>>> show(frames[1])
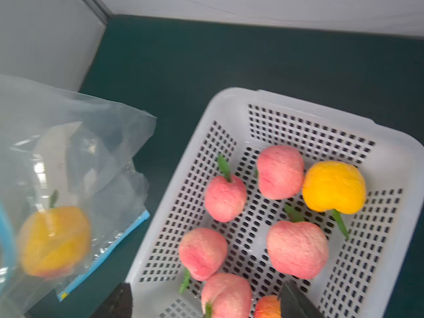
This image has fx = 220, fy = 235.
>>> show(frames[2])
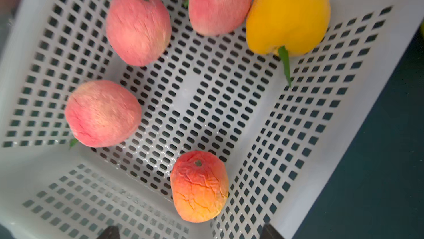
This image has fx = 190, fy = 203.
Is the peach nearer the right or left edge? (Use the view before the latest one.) Right
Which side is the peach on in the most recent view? Left
